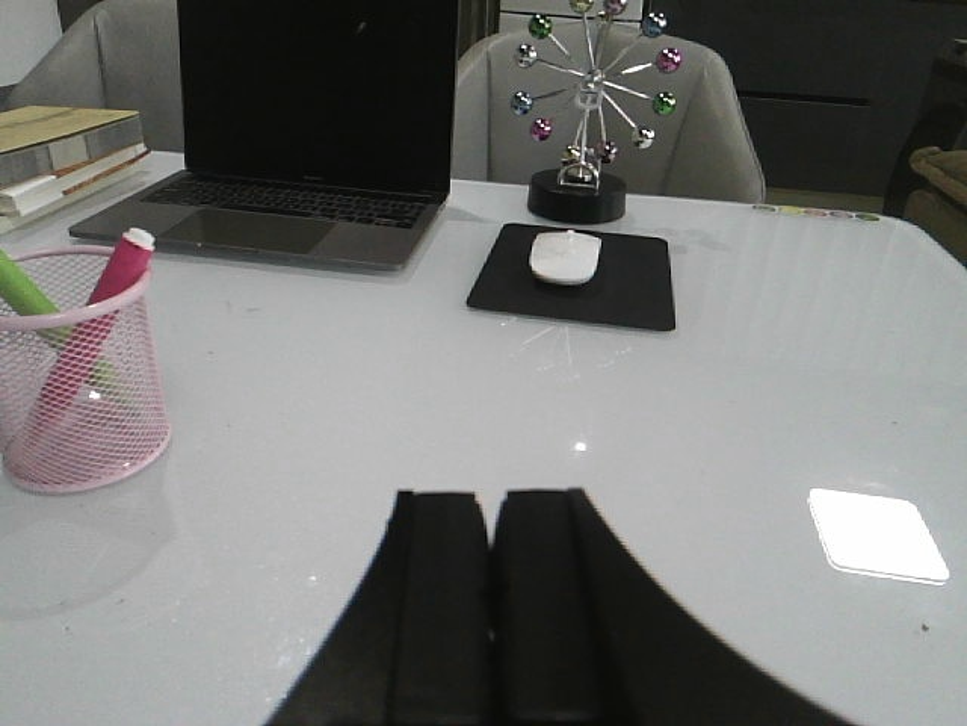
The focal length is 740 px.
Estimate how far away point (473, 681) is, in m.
0.08
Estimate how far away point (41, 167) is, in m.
0.70
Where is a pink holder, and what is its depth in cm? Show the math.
Position in the image: (106, 430)
Edge pixels: (59, 250), (91, 487)
Apparent size = sqrt((91 - 59)^2 + (487 - 250)^2) = 239 px
Physical size: about 12.6 cm
Distance from the camera = focal length * physical size / apparent size = 740 * 12.6 / 239 = 39.0 cm
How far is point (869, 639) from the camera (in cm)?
31.8
